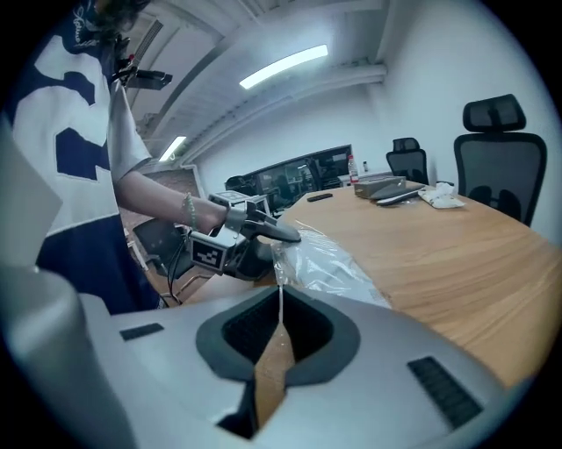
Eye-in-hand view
Measured from the camera, the spot at (170, 146) is 2.3 meters away.
distance from the spot at (305, 125) to the spot at (284, 138) is roughly 0.6 meters
As the crow flies, the spot at (230, 116) to the spot at (328, 125) is 2.2 meters.
Looking through the camera, the spot at (361, 137) is about 2.2 meters away.
The direct distance between the spot at (199, 172) and the spot at (170, 146) works out to 1.7 meters.
